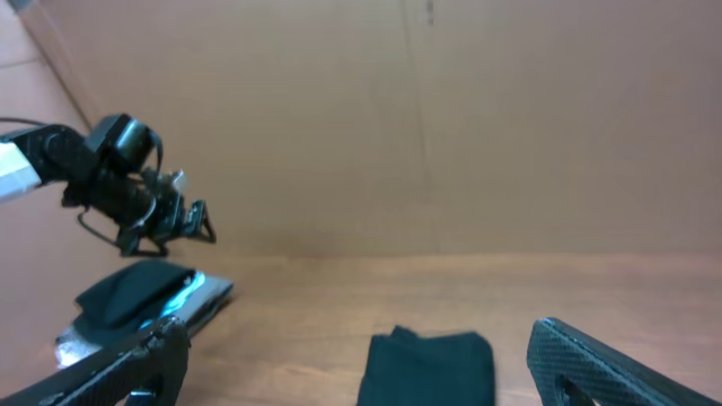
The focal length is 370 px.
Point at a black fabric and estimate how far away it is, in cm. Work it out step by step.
Position in the image: (424, 371)
Endpoints: (367, 365), (493, 365)
Size in the image = 493 - 367 = 126 px
Real size: about 19.2 cm
Distance = focal length * real size / size in the image = 370 * 19.2 / 126 = 56.4 cm
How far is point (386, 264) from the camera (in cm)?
92.7
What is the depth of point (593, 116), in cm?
68.7
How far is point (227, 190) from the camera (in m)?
1.01
